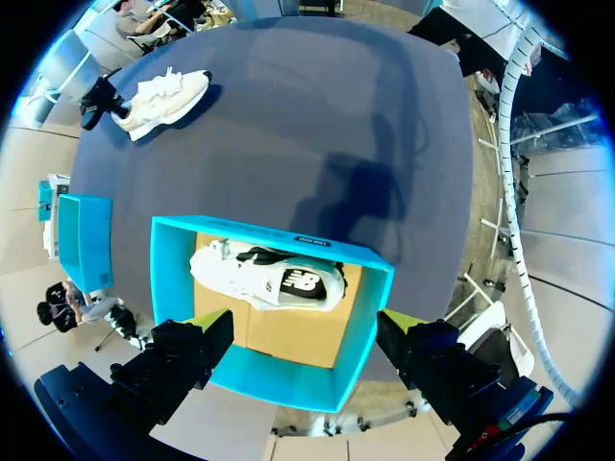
Depth reading at the spot at (414, 248)? Tell me briefly.
Roughly 368 millimetres.
The spot at (453, 194) — depth? Tell me briefly.
Depth: 351 millimetres.
The spot at (341, 358) to the spot at (149, 143), how far? Answer in a sentence.
The distance is about 724 millimetres.
